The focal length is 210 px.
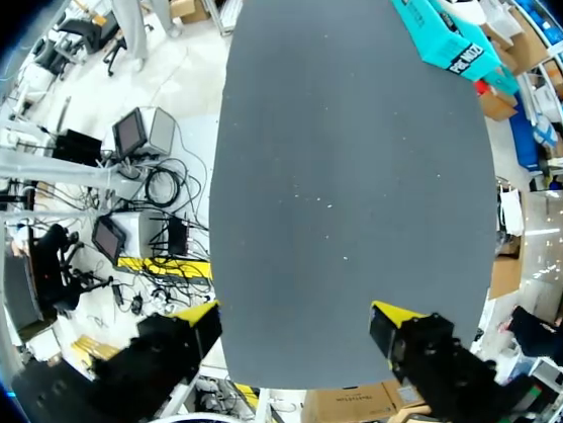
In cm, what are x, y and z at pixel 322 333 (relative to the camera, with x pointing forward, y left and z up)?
(36.3, -8.0, -23.9)

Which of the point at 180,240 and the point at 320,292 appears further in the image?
the point at 180,240

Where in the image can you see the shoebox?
(446, 31)

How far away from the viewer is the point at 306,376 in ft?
1.187

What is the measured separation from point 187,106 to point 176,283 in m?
1.126

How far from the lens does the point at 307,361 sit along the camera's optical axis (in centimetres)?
36.3

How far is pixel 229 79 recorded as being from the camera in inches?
15.26

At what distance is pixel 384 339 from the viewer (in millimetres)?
75

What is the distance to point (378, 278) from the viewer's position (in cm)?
35.9

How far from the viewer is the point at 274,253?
1.219ft

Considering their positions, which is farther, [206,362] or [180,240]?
[206,362]

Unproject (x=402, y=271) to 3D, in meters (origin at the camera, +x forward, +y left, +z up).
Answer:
(0.356, -0.238, -0.116)

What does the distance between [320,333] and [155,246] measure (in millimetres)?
948

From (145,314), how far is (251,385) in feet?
4.193

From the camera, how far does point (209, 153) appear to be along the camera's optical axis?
42.26 inches

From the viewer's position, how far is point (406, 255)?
356 mm

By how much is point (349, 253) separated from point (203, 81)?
142.8 cm

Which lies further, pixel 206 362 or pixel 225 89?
pixel 206 362
